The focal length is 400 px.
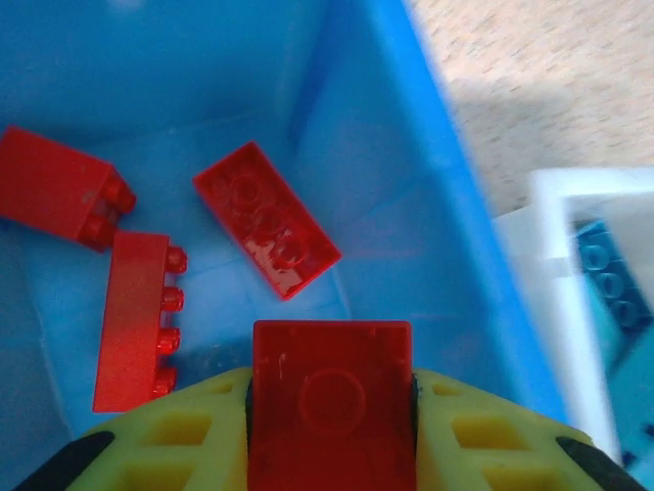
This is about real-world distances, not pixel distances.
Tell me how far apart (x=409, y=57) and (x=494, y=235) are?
4.7 cm

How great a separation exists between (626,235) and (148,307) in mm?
244

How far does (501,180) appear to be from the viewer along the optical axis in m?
0.227

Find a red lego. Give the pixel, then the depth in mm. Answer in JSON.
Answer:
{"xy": [332, 369], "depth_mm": 76}

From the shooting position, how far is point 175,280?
0.175 meters

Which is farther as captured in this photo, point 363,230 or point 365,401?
point 363,230

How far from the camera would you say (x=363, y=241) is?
148mm

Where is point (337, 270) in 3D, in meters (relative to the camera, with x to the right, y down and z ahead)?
(0.005, 0.012, 0.187)

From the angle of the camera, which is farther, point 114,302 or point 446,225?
point 114,302

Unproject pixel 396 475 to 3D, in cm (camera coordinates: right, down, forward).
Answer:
(1.3, 4.3, 7.4)

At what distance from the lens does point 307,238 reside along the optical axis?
0.169 metres

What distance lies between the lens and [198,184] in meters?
0.164

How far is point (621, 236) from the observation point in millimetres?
222

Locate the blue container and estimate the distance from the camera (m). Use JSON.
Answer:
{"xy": [409, 153], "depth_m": 0.100}

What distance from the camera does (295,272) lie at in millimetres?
170

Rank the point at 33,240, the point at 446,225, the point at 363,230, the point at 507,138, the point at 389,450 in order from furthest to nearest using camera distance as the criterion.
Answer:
the point at 507,138, the point at 33,240, the point at 363,230, the point at 446,225, the point at 389,450

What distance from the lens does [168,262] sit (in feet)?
0.493

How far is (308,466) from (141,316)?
9.4 cm

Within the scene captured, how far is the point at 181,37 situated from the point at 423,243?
10.5 centimetres
